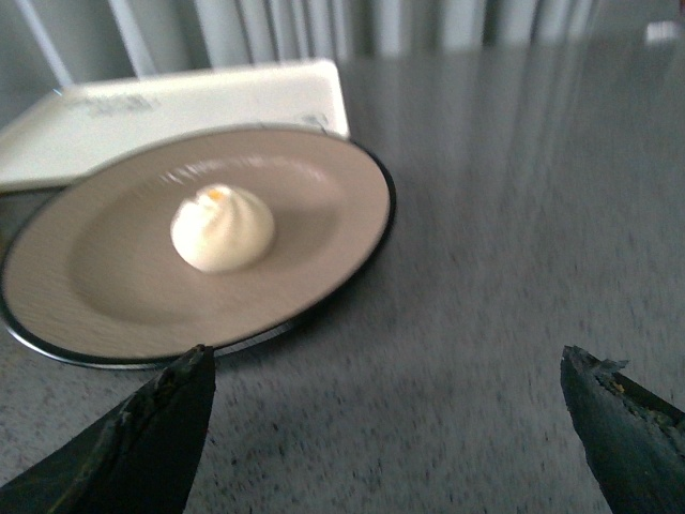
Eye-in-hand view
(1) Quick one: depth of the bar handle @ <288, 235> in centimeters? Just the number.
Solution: bar handle not found
(2) Work out how far the spot at pixel <48, 474> is from the camera's viewpoint. Measure in centimeters. Just the number.
Solution: 6.0
(3) Quick one: depth of the spot at pixel <142, 263> in centimeters? Just the number.
Solution: 26.9
(4) Locate the bun with one point.
Solution: <223, 227>
